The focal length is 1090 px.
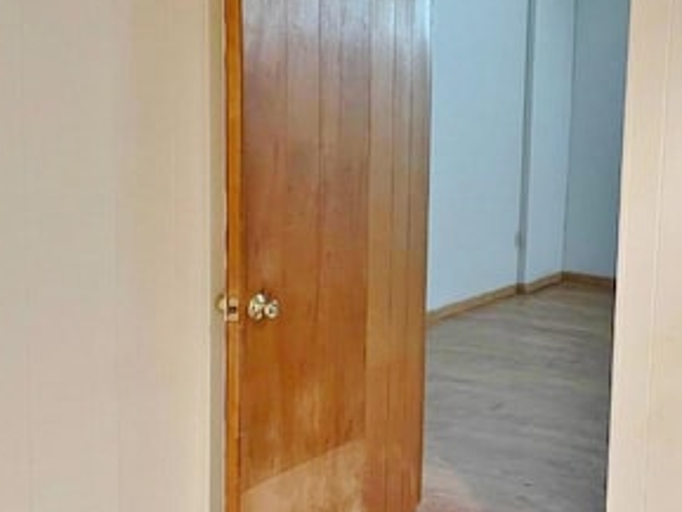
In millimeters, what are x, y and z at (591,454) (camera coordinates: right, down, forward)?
(982, 778, 4247)

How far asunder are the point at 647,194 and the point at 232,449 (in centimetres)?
125

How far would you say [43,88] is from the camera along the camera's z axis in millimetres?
2393

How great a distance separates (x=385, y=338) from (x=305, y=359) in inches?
17.0

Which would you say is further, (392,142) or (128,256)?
(392,142)

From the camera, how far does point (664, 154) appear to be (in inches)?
92.4

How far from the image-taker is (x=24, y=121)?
237cm

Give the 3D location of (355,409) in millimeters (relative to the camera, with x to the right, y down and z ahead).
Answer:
(46, 458, 3310)

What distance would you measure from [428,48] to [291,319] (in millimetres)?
998

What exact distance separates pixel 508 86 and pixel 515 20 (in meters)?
0.43

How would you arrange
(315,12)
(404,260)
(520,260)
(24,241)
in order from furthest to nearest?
(520,260) > (404,260) > (315,12) > (24,241)

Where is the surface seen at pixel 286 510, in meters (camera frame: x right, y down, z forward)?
(-0.14, 0.70, 3.08)

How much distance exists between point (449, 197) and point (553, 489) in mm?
2710

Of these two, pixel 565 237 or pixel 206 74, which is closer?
pixel 206 74

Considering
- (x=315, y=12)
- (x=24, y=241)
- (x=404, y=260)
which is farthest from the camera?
(x=404, y=260)

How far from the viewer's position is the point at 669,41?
2.30m

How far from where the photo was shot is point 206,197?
283 cm

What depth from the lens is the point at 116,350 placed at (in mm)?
2658

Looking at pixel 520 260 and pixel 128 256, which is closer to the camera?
pixel 128 256

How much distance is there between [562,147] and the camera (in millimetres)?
7483

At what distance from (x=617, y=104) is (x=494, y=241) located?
1.33 m

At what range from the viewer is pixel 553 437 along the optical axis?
14.6ft

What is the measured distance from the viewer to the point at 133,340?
2.70 m
